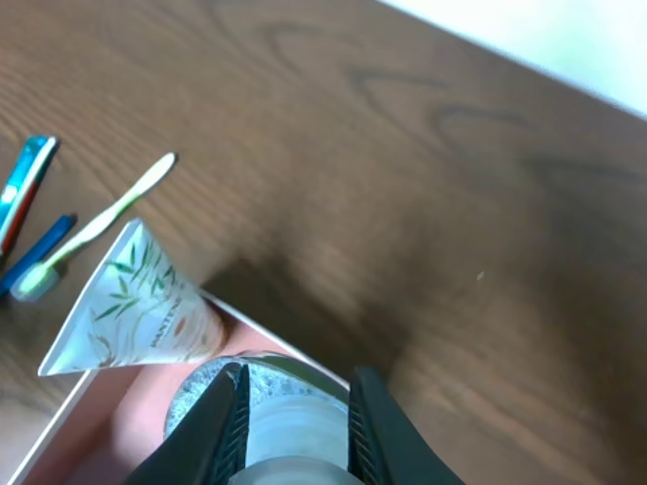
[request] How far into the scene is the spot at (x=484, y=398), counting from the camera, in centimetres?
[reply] I'd estimate 37.8 cm.
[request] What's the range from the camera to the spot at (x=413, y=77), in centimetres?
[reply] It's about 46.3 cm away.
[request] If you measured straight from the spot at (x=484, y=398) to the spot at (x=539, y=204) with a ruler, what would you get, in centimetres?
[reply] Around 18.9 cm, point to point.
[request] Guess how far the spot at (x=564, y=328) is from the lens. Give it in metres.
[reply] Roughly 0.397 m.
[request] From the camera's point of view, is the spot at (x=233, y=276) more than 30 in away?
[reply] no
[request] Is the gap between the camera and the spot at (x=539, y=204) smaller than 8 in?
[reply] no
